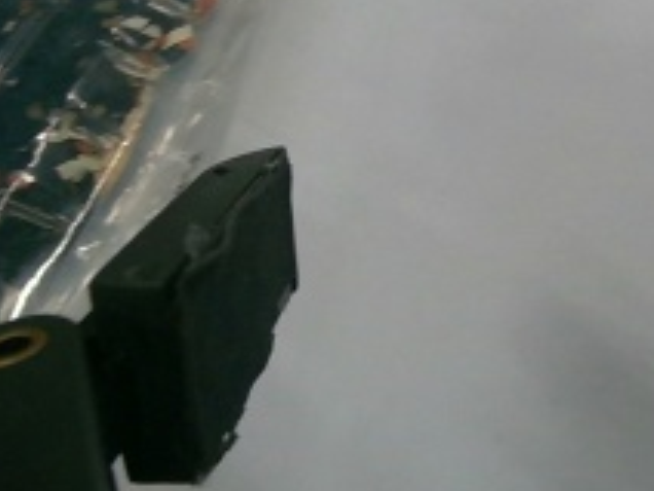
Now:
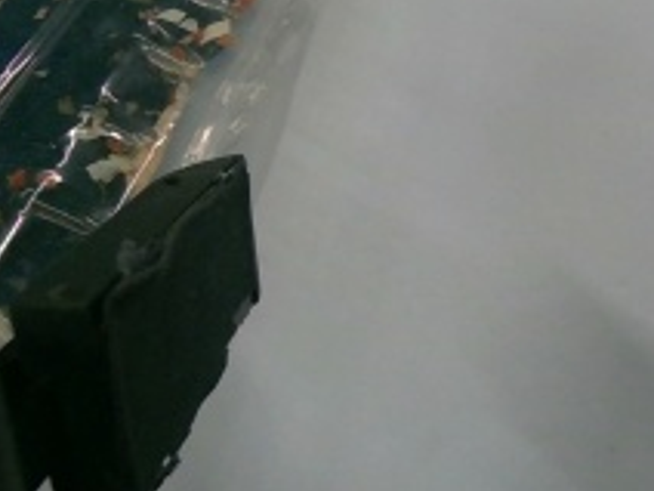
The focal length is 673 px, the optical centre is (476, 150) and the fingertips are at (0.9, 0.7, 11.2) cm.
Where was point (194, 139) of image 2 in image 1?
[158, 138]
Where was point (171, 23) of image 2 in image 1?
[134, 29]
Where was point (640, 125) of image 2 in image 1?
[586, 109]
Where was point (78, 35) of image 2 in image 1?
[46, 45]
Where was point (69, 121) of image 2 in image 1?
[38, 126]
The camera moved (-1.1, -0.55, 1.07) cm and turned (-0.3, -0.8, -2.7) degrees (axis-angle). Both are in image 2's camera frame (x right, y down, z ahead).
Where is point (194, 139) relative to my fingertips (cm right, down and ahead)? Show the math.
Match in image 1: (158, 138)
Lens distortion: small
Without the rotation = (158, 138) rotated by (0.3, 0.8, 2.7) degrees = (170, 120)
Shift in x = 170 - 194 = -24 px
Pixels from centre = 170 - 476 = -306 px
Depth = (focal length × move right - pixels from centre × move ahead) / shift = (673 × (-1.1) - (-306) × 1.07) / (-24) = (-740.3 - (-327.42)) / (-24) = -412.88 / (-24) = 17.2 cm
Right of the camera = (x - centre x) × depth / focal length = (194 - 476) × 17.2 / 673 = -7.2 cm
Down from the camera = (y - centre y) × depth / focal length = (139 - 150) × 17.2 / 673 = -0.3 cm
From the fingertips = (right, down, depth) - fingertips = (-7.2, -0.3, 17.2) - (0.9, 0.7, 11.2) = (-8.1, -1.0, 6.0) cm
Between the fingers? no
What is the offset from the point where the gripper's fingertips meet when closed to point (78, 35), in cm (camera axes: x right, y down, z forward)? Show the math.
Match in image 1: (46, 45)
Lens distortion: small, but the point shifts too little to triangulate reliably
Depth by eye ≈ 17.8 cm
Right of the camera = (x - centre x) × depth / focal length = (78 - 476) × 17.8 / 673 = -10.5 cm
Down from the camera = (y - centre y) × depth / focal length = (35 - 150) × 17.8 / 673 = -3.0 cm
From the fingertips = (right, down, depth) - fingertips = (-10.5, -3.0, 17.8) - (0.9, 0.7, 11.2) = (-11.4, -3.7, 6.6) cm
Between the fingers? no
